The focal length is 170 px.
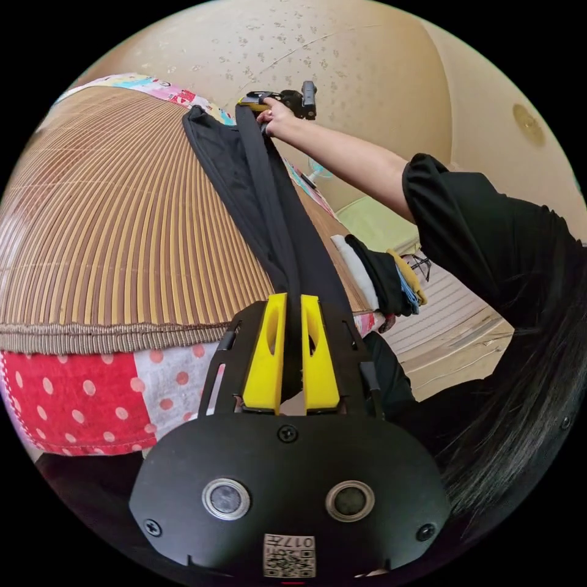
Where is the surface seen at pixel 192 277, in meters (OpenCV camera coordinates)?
(-0.102, -0.022, 0.151)

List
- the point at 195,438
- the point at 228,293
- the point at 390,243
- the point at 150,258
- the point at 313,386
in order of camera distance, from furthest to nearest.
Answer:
1. the point at 390,243
2. the point at 228,293
3. the point at 150,258
4. the point at 313,386
5. the point at 195,438

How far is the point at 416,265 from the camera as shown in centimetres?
228.4

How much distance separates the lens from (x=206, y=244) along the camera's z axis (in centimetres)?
18.2

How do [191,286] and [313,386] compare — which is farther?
[191,286]

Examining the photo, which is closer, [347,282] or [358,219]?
[347,282]

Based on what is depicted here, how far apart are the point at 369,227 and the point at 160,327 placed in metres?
2.755

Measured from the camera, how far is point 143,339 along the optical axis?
97mm

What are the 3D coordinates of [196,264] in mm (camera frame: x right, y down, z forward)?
(-104, -37, 161)

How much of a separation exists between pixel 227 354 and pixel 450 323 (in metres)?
3.277

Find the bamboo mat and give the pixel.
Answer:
(121, 232)

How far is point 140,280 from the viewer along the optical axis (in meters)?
0.110

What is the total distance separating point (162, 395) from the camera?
103 mm

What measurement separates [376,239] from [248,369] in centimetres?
265.7

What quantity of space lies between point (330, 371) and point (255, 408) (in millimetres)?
36

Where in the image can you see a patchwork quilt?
(79, 397)

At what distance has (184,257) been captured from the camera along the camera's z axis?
15.3 centimetres

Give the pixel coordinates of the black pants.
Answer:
[275, 208]

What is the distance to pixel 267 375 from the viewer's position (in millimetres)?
70

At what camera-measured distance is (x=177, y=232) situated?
157 mm
